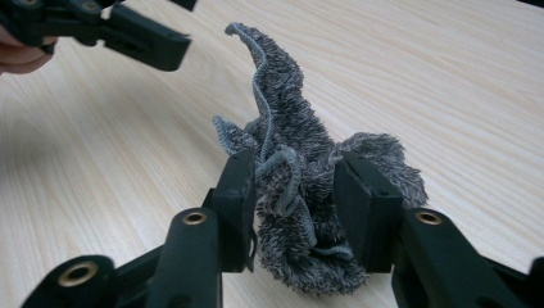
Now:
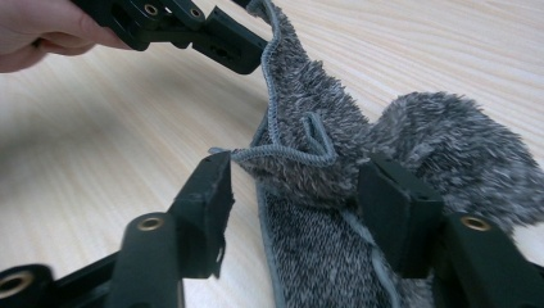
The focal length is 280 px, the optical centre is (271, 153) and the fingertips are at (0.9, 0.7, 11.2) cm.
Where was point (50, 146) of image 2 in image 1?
[30, 151]
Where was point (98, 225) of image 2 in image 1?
[63, 228]
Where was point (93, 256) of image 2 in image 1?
[53, 257]
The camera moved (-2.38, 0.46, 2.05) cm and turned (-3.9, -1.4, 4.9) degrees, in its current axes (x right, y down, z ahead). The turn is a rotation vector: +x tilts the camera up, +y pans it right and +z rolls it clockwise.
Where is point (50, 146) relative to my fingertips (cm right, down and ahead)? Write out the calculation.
In image 1: (30, 151)
Lens distortion: small
Without the rotation = (30, 151) rotated by (3.9, 1.4, -4.9) degrees = (41, 152)
Shift in x = 41 - 50 = -9 px, too small to triangulate
Estimated depth: about 22.4 cm
Right of the camera: about -17.9 cm
Down from the camera: about -0.5 cm
From the fingertips = (right, down, depth) - fingertips = (-17.9, -0.5, 22.4) - (0.9, 0.7, 11.2) = (-18.8, -1.2, 11.2) cm
If I closed now, would that point be between the fingertips? no
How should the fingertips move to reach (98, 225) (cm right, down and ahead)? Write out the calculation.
In image 1: (63, 228)
Lens distortion: small
Without the rotation = (63, 228) rotated by (3.9, 1.4, -4.9) degrees = (83, 223)
Shift in x = 83 - 98 = -15 px
Pixels from centre = 83 - 271 = -188 px
Depth = (focal length * move right - pixels from centre * move ahead) / shift = (280 * (-2.38) - (-188) * 2.05) / (-15) = (-666.4 - (-385.4)) / (-15) = -281 / (-15) = 18.7 cm
Right of the camera = (x - centre x) * depth / focal length = (98 - 271) * 18.7 / 280 = -11.6 cm
Down from the camera = (y - centre y) * depth / focal length = (225 - 153) * 18.7 / 280 = 4.8 cm
From the fingertips = (right, down, depth) - fingertips = (-11.6, 4.8, 18.7) - (0.9, 0.7, 11.2) = (-12.5, 4.1, 7.5) cm
If I closed now, would that point be between the fingertips? no
